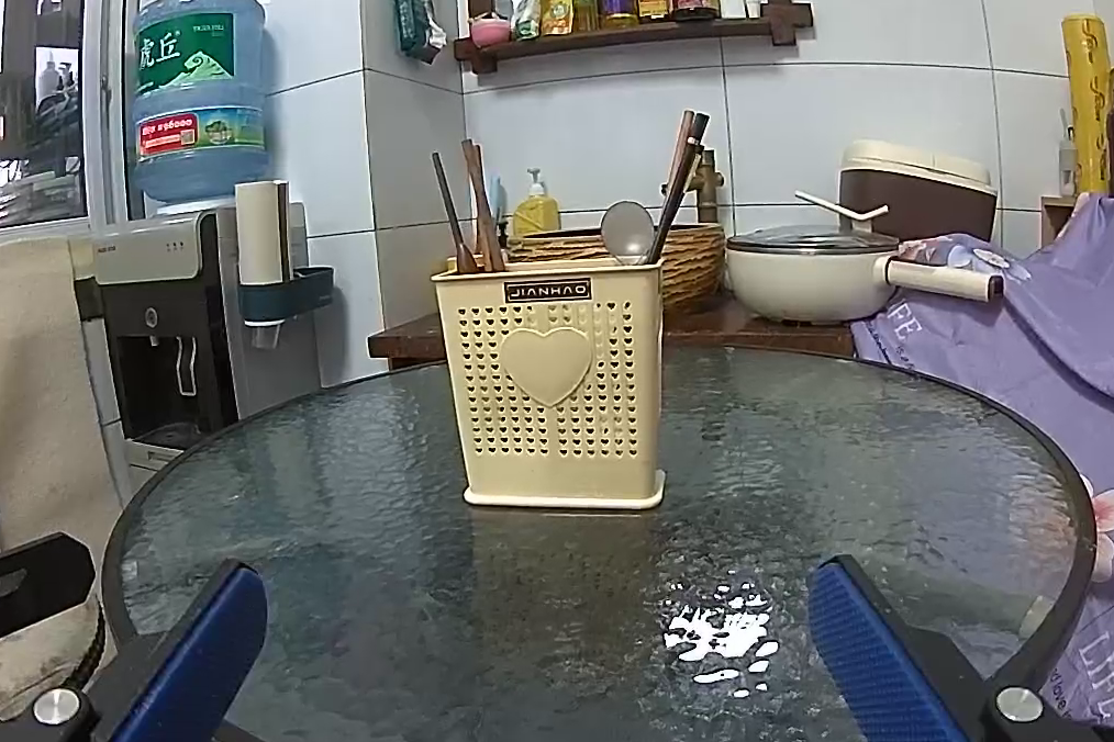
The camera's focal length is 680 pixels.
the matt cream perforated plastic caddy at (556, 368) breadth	0.133 meters.
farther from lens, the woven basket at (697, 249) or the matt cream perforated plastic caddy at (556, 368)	The woven basket.
